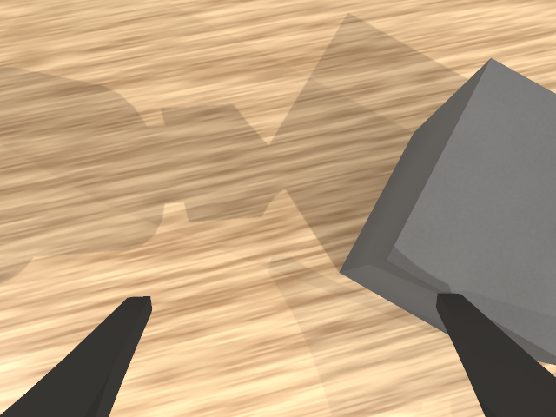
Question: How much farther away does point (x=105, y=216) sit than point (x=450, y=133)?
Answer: About 5.4 cm

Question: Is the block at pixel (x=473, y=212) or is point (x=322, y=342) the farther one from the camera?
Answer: Point (x=322, y=342)

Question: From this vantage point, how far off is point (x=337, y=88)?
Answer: About 21.4 cm

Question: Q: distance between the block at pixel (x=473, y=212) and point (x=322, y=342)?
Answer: About 8.5 cm

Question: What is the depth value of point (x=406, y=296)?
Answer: About 16.9 cm

